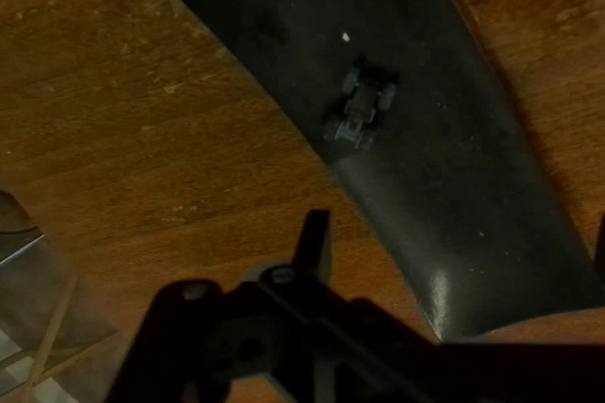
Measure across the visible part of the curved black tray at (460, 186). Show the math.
Real size ≈ 10.1 cm
Edge pixels: (328, 167), (481, 48)
Size in pixels = sqrt((481 - 328)^2 + (167 - 48)^2) = 194 px
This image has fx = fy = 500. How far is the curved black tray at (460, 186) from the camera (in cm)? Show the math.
Distance = focal length * real size / size in pixels = 500 * 10.1 / 194 = 26.0 cm
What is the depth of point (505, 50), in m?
0.234
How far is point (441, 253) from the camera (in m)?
0.288
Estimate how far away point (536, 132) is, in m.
0.253
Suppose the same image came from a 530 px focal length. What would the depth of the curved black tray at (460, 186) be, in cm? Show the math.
Distance = focal length * real size / size in pixels = 530 * 10.1 / 194 = 27.6 cm
